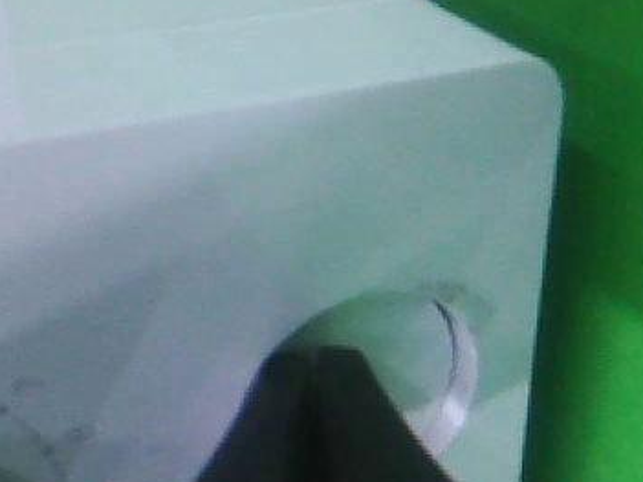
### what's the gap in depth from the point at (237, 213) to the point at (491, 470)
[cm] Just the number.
3.7

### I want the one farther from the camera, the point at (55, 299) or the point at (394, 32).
point at (394, 32)

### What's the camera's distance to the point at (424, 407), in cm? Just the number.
12.7

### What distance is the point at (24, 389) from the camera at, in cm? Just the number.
9.8

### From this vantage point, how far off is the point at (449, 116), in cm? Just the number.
10.9

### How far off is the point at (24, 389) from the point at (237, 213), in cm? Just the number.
2.9

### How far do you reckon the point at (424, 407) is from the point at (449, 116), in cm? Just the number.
4.1

